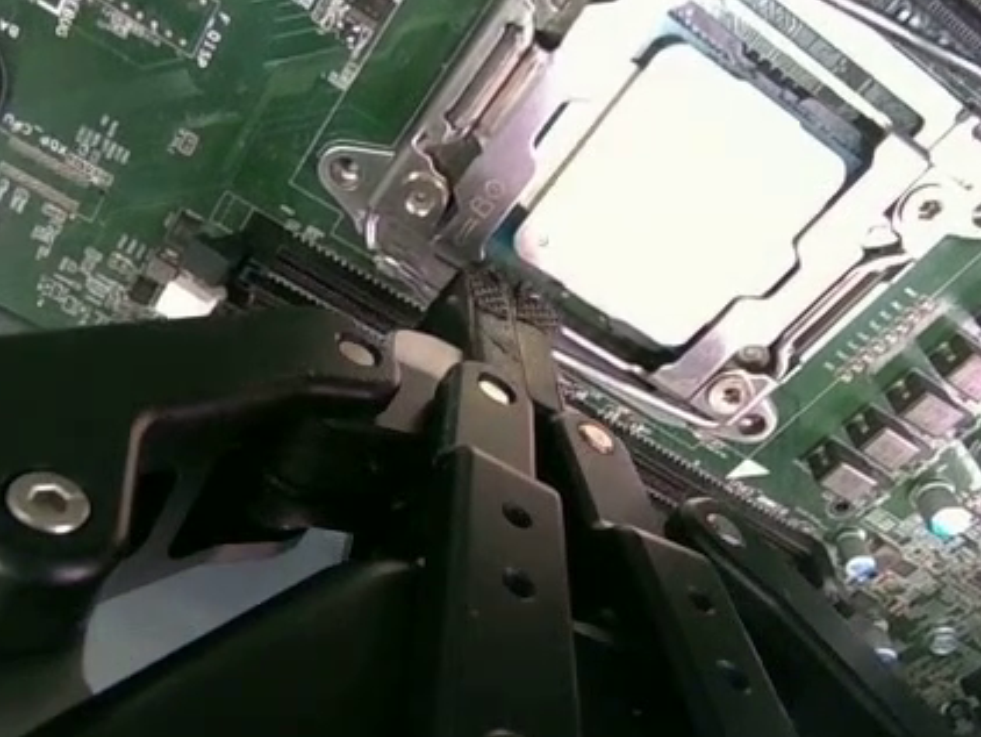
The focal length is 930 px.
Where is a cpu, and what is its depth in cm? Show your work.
Pixel: (675, 191)
Edge pixels: (608, 313), (764, 91)
Apparent size = √((764 − 608)² + (313 − 91)²) = 271 px
Real size ≈ 4.4 cm
Distance = focal length × real size ÷ apparent size = 930 × 4.4 ÷ 271 = 15.1 cm
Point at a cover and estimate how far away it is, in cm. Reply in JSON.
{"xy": [891, 222], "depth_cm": 15.2}
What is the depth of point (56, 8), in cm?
14.5
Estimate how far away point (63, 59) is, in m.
0.150
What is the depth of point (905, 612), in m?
0.211
